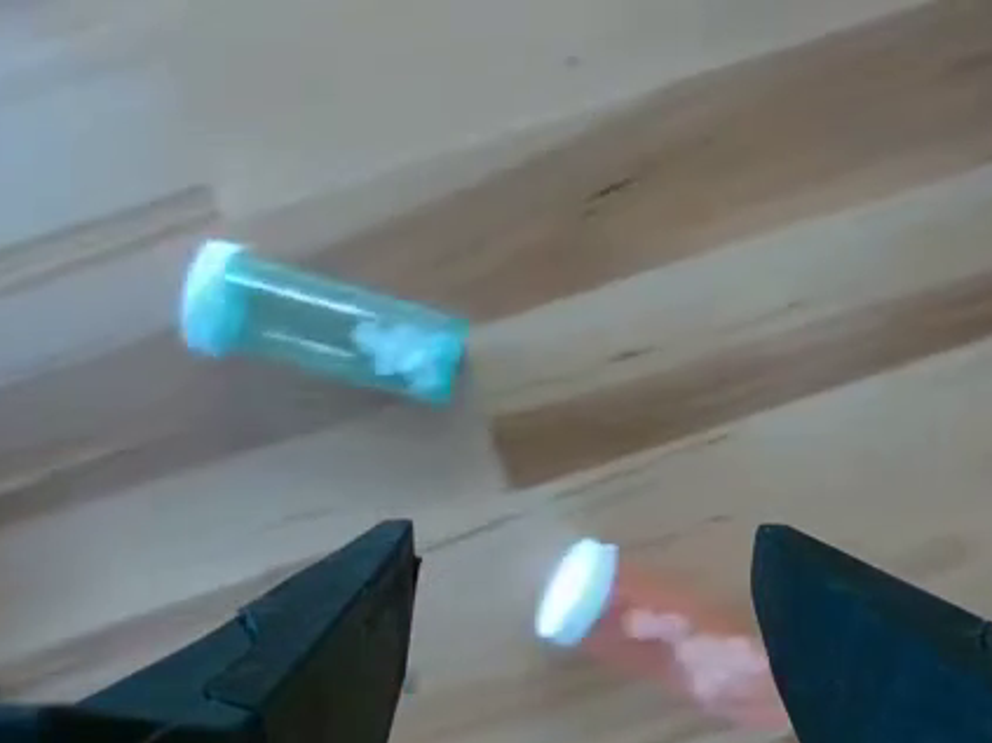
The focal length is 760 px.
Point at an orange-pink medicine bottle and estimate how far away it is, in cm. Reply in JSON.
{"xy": [615, 612], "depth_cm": 19.9}
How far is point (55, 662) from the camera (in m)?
0.192
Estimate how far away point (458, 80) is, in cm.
18.7
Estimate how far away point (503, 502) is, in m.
0.195
